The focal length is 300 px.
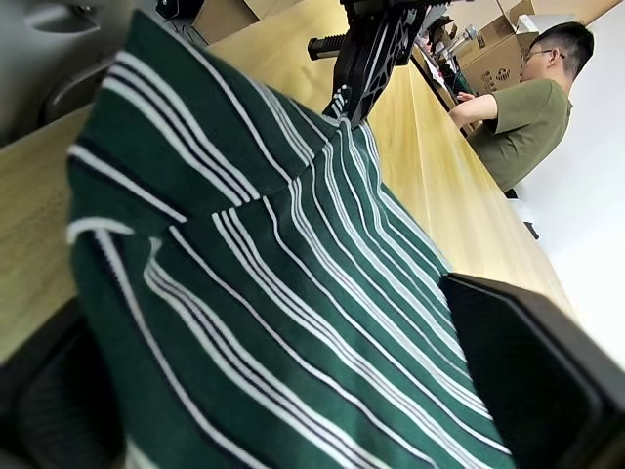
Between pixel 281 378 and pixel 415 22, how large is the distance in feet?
0.890

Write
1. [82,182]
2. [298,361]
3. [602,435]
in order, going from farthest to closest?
[298,361] > [82,182] > [602,435]

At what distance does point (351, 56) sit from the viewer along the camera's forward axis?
214 mm

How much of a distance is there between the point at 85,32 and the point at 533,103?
1.191m

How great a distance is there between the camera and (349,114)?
0.682 ft

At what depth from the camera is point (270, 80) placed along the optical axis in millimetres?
215

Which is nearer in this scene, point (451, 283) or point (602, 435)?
point (602, 435)

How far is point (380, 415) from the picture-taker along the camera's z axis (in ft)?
0.451

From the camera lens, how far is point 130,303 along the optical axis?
3.50 inches

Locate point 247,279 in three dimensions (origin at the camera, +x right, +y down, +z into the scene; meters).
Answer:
(-0.028, 0.012, 0.123)

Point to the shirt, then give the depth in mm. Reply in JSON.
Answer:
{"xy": [273, 292], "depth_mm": 129}

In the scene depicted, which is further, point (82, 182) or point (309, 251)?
point (309, 251)

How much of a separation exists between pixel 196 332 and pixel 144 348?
16 millimetres

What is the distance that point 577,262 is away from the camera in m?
0.993

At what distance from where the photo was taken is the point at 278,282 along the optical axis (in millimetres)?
133

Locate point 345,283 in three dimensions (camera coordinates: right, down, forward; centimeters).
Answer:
(1.7, 1.8, 16.5)

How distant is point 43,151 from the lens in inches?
3.65

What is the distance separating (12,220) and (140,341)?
4.8 cm
